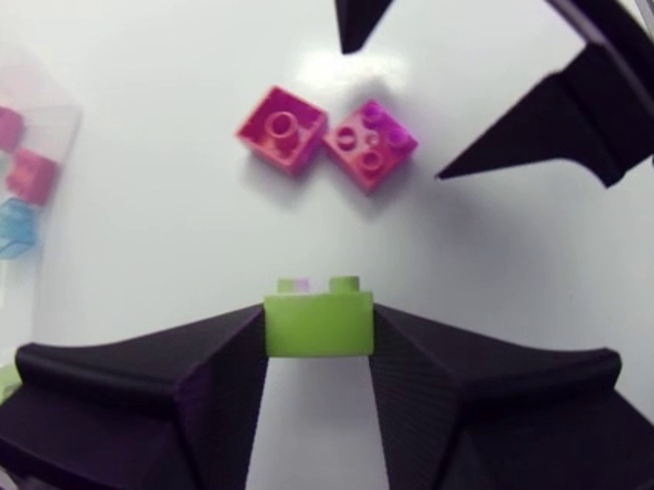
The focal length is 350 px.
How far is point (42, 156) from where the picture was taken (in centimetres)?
15.9

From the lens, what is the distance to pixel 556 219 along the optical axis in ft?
0.526

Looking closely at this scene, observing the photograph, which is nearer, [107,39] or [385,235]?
[385,235]

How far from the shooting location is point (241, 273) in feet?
0.546

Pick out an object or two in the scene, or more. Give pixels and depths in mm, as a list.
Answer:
- lime-green duplo brick (319, 320): 97 mm

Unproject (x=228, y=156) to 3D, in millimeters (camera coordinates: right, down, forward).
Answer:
(-52, -46, 173)

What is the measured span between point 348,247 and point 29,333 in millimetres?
220

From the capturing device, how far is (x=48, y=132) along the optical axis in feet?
0.586

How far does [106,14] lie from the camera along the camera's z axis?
194 mm

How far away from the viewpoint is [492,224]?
0.162 meters

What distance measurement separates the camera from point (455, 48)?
174 millimetres

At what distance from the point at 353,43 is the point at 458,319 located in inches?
5.58

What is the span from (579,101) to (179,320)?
0.187 meters

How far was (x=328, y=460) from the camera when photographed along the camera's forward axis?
0.506 ft

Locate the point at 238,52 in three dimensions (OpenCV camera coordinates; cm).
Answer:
(-5.3, -11.5, 18.0)

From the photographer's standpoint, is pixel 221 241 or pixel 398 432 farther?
pixel 221 241

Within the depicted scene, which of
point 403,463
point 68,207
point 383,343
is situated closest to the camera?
point 403,463

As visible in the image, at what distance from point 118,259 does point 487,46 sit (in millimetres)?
254
